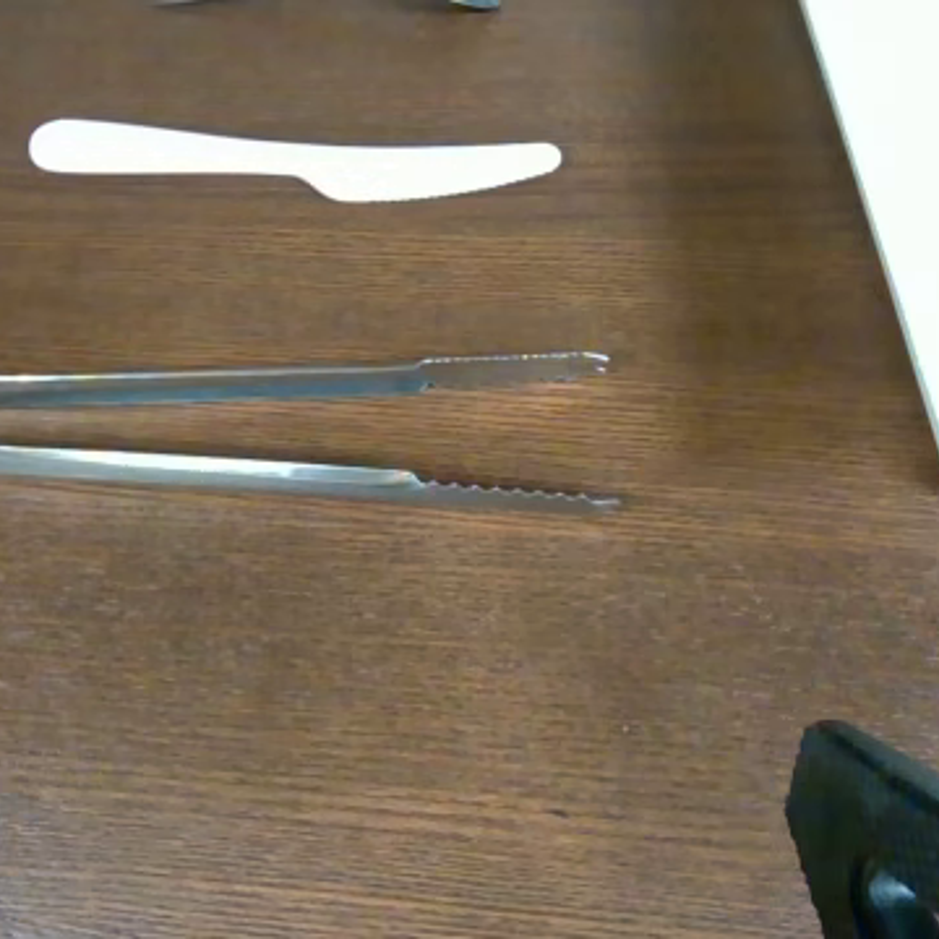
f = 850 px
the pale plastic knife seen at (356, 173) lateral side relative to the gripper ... left
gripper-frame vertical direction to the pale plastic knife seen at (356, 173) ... up
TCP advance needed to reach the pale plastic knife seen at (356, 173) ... 8.3 inches
